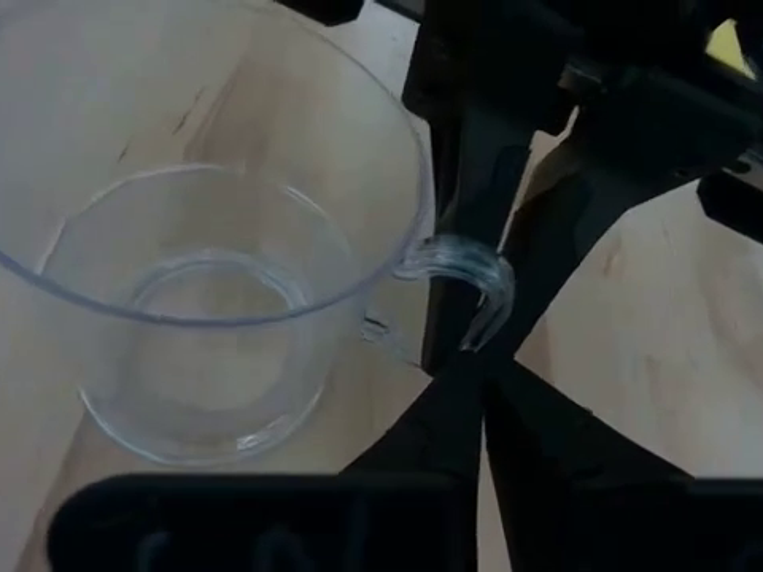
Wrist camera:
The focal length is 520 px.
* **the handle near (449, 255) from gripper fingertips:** 30 millimeters
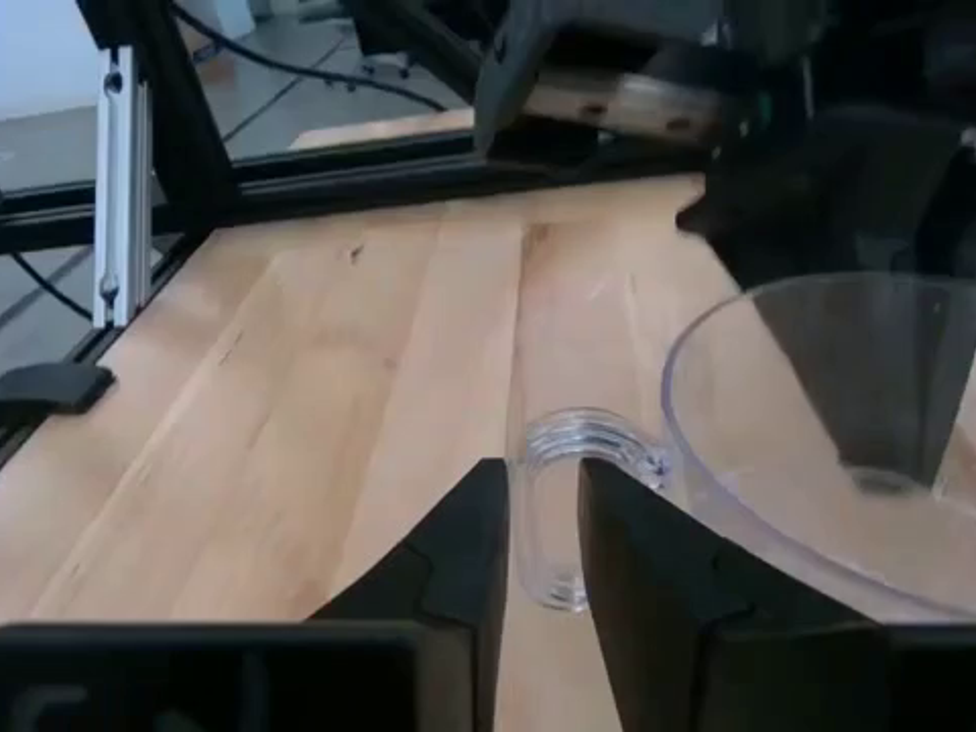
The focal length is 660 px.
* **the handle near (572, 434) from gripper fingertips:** 106 millimeters
